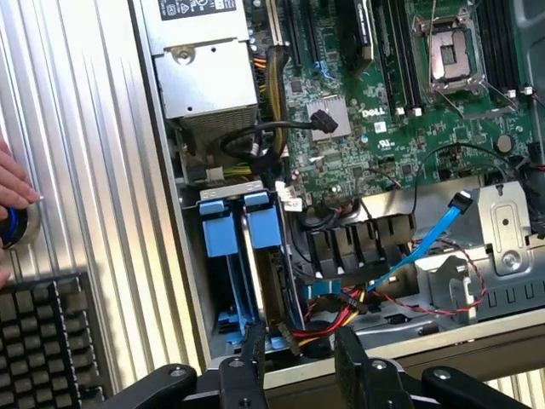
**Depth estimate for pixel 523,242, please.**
316 mm

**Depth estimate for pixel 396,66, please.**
358 mm

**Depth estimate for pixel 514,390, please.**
434 mm

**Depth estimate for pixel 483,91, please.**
396 mm

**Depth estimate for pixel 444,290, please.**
287 mm

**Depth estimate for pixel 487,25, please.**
390 mm

